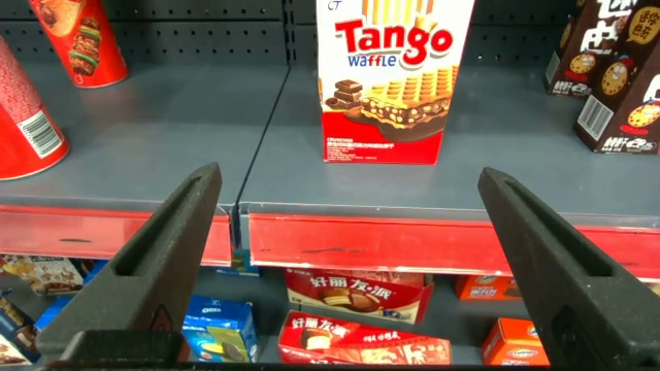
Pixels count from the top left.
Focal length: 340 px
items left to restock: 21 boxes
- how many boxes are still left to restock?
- there are 21 boxes left to restock.
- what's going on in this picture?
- a two-finger gripper is facing store-style shelves stocked with packaged snacks, with a few items on the upper shelf and more boxes below.
- Please tell me the depth of the spot at pixel 274,47 as seen from the camera. I need it in inches. A rough figure will do. Use a full sentence.
- Seen from the camera, the spot at pixel 274,47 lies at a depth of 19 inches.
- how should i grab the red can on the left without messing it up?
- grip it gently around its sides and keep it upright so it doesn't dent or tip over.
- Camera-wise, the spot at pixel 441,148 or the wafer box at 392,76, which is closer? Use a full sentence.
- From the camera's viewpoint, the closer of the spot at pixel 441,148 and the wafer box at 392,76 is the wafer box at 392,76.
- Which is closer to the camera if you compare the spot at pixel 561,174 and the spot at pixel 633,229? Use a full sentence.
- Of the spot at pixel 561,174 and the spot at pixel 633,229, the lower depth value goes to the spot at pixel 633,229.
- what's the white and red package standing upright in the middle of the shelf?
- a box of tango waffle
- Judging from the image, how far is the spot at pixel 274,47 from the wafer box at 392,76 (inches)? A rough figure will do. Use a full sentence.
- The distance from the spot at pixel 274,47 to the wafer box at 392,76 is 11 inches.
